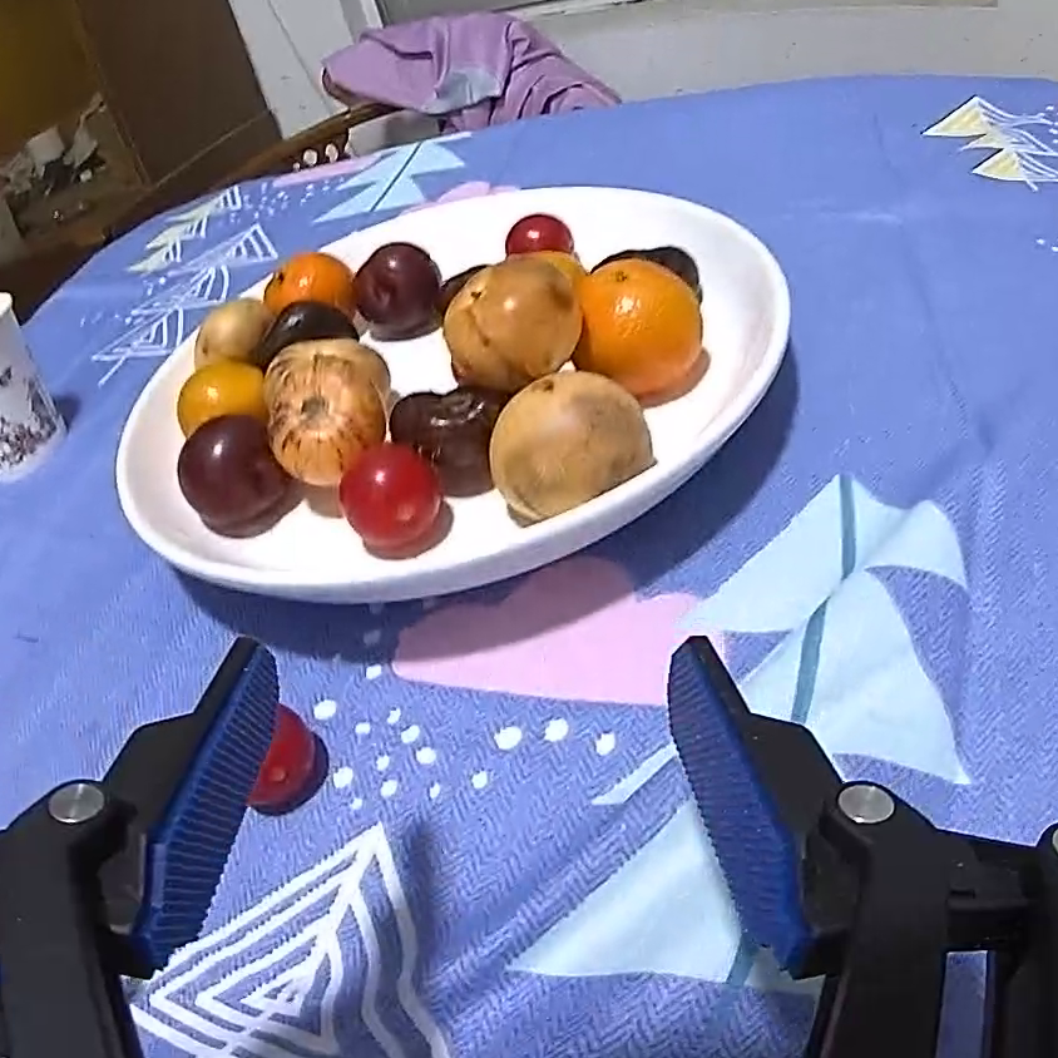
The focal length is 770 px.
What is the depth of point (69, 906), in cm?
5.8
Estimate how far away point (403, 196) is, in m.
0.51
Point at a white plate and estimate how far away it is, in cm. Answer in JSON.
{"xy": [147, 456], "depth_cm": 27.9}
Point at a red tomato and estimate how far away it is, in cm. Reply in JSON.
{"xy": [391, 497], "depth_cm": 22.0}
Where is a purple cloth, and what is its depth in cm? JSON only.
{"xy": [474, 72], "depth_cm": 100.8}
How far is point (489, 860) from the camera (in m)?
0.16
